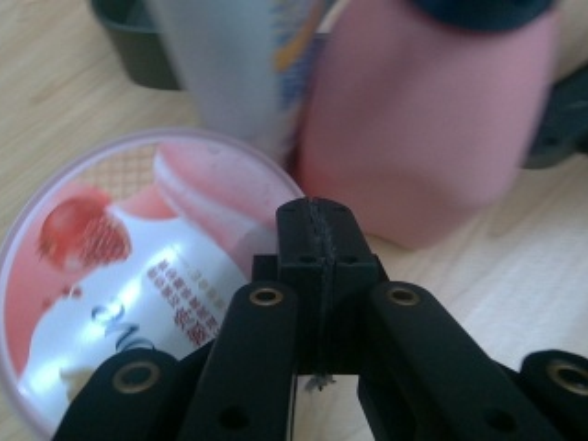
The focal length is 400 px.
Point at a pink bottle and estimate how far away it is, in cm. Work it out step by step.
Position in the image: (425, 118)
Opposite edges: (312, 81), (532, 138)
Span in pixels = sqrt((532 - 312)^2 + (138 - 81)^2) = 227 px
Physical span: about 6.8 cm
Distance = focal length * physical span / span in pixels = 400 * 6.8 / 227 = 12.0 cm
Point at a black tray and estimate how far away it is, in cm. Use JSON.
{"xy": [127, 46], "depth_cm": 18.8}
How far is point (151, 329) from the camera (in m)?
0.088
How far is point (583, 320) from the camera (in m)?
0.167
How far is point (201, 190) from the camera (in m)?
0.101
